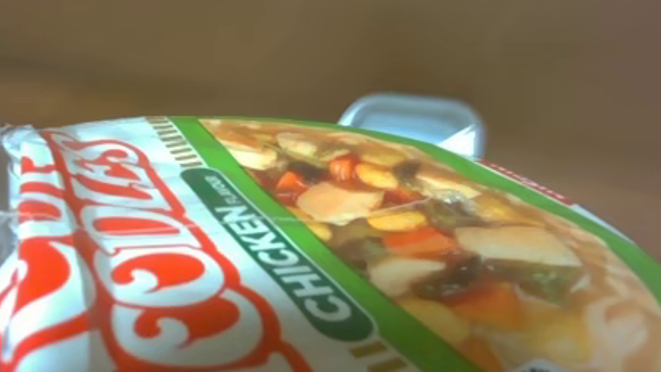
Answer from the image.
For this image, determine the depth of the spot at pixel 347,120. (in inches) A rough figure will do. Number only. 13
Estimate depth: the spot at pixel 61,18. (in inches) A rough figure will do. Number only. 18
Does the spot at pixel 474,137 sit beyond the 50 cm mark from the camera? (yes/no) no
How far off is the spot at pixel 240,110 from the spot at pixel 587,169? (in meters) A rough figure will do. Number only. 0.27
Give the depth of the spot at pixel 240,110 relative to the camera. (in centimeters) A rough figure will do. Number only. 45
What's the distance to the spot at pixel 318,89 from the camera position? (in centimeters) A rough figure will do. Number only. 46
